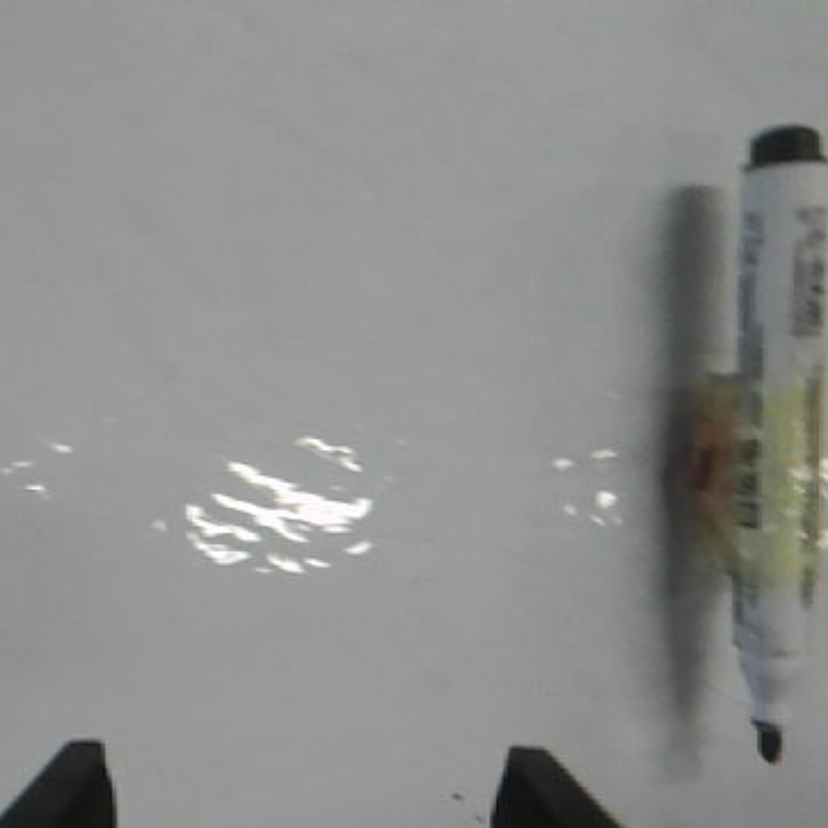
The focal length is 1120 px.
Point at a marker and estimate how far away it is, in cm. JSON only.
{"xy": [785, 211], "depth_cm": 22.1}
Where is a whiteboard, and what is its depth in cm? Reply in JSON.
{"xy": [161, 378], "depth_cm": 20.6}
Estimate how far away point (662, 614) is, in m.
0.250
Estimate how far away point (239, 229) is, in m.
0.207
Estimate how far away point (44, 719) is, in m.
0.208
